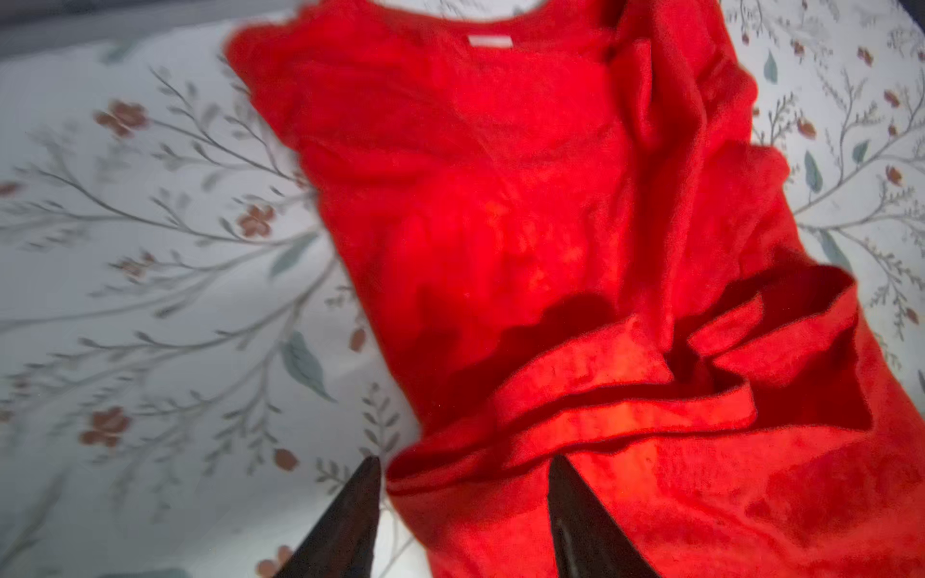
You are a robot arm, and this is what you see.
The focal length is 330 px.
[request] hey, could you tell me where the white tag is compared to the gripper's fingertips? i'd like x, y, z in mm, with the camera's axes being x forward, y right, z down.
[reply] (102, 15, -191)
